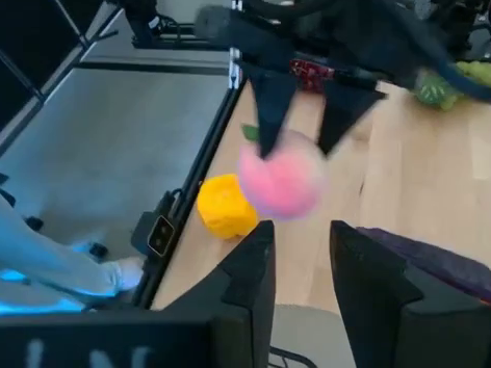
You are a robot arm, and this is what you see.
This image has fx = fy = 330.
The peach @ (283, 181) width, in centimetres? 7.1cm
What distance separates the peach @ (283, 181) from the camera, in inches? 10.2in
